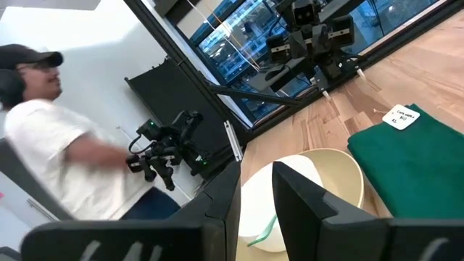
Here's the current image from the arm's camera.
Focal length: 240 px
how far left or right do the fingers have to go to be in line with the white tag
Roughly is fine.
257 mm right.

how far do I still have to push forward to be even with the white tag
Roughly is fine.
270 mm.

